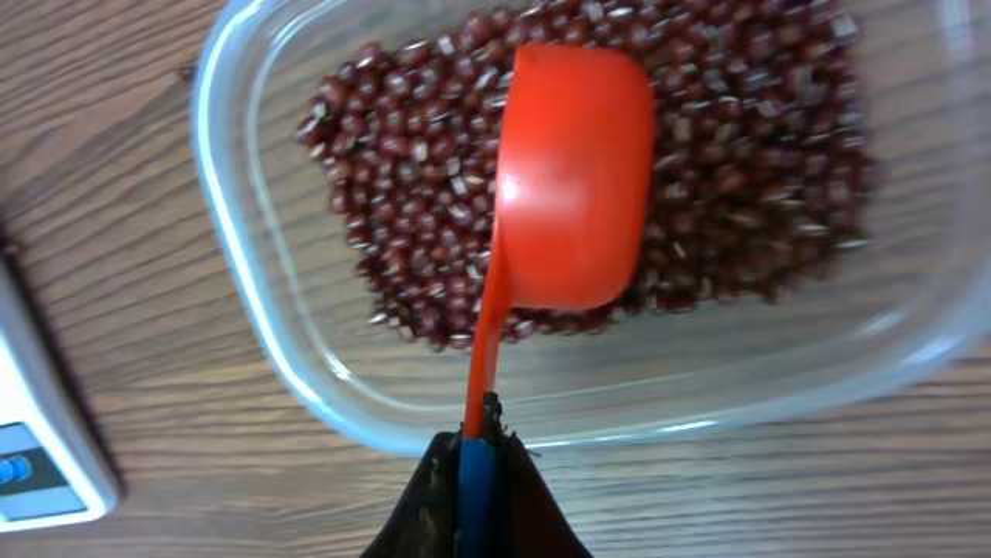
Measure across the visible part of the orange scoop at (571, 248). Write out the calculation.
True size ≈ 2.9 cm
Opposite edges: (493, 238), (635, 257)
Apparent size = sqrt((635 - 493)^2 + (257 - 238)^2) = 143 px
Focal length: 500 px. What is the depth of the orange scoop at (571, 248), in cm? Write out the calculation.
Depth = focal length * true size / apparent size = 500 * 2.9 / 143 = 10.1 cm
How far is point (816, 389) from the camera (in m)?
0.166
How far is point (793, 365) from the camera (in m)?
0.166
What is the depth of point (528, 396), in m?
0.192
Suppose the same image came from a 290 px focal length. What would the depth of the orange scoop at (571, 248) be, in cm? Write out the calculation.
Depth = focal length * true size / apparent size = 290 * 2.9 / 143 = 5.9 cm
